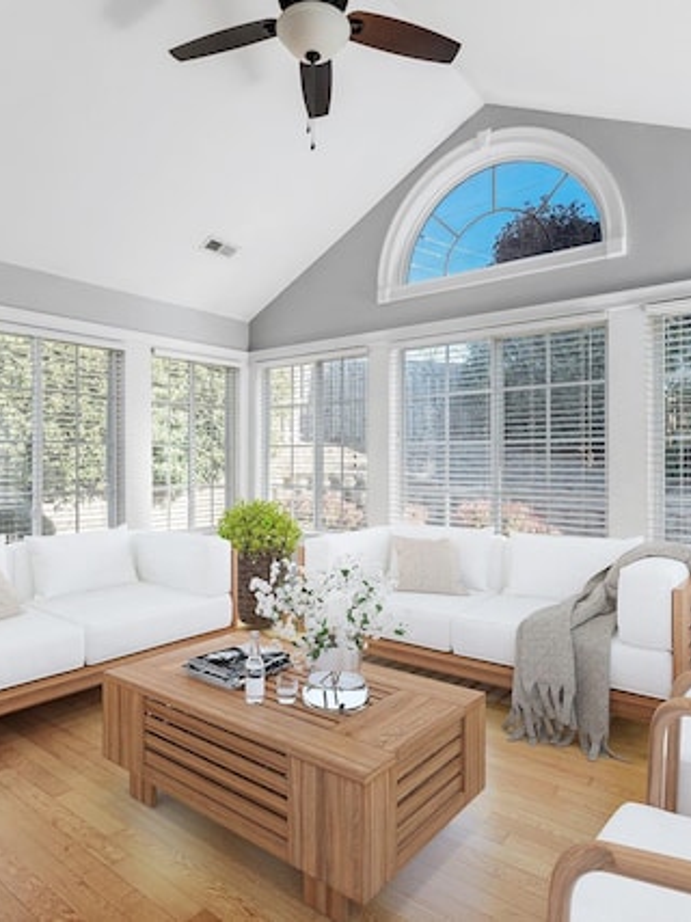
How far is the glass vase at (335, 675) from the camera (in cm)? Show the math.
Endpoints: (302, 693), (369, 693)
Real size ≈ 24.1 cm
Size in pixels = 369 - 302 = 67 px
Focal length ≈ 690 px
Distance = focal length × real size / size in pixels = 690 × 24.1 / 67 = 248.2 cm
